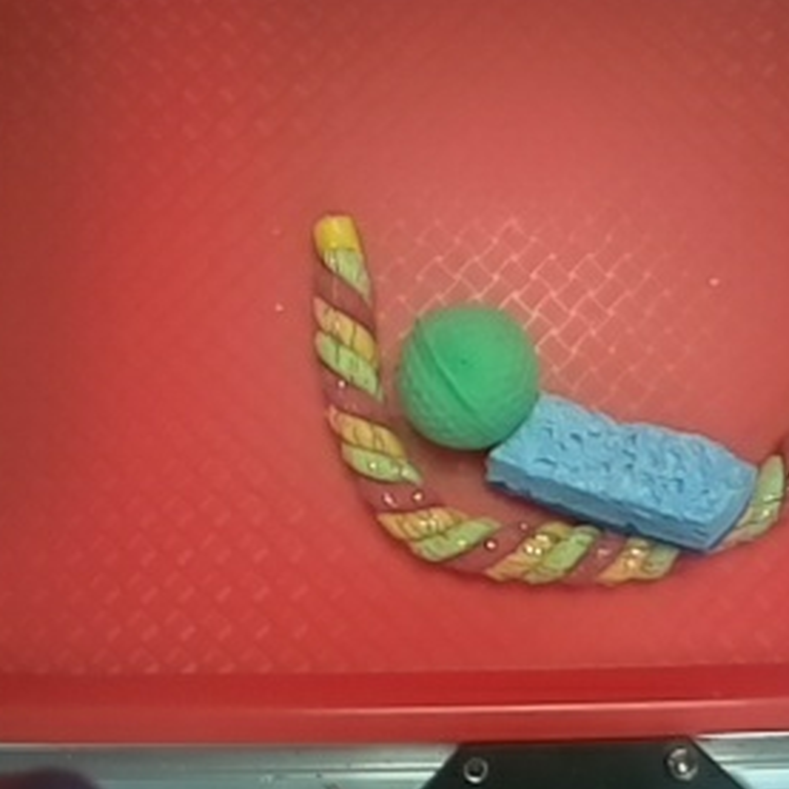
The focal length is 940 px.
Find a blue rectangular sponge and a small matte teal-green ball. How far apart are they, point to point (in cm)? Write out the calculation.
Blue rectangular sponge: at (622, 479), depth ≈ 26.3 cm
Small matte teal-green ball: at (468, 377), depth ≈ 26.1 cm
Gap in the image plane ≈ 5.1 cm
Depth gap = 26.3 - 26.1 = 0.2 cm
Total distance = √(gap in the image plane² + depth gap²) = √(5.1² + 0.2²) = 5.1 cm
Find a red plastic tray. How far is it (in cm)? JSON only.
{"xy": [98, 55], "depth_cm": 29.1}
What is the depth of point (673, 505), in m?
0.263
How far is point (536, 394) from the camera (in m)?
0.269
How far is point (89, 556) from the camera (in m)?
0.284
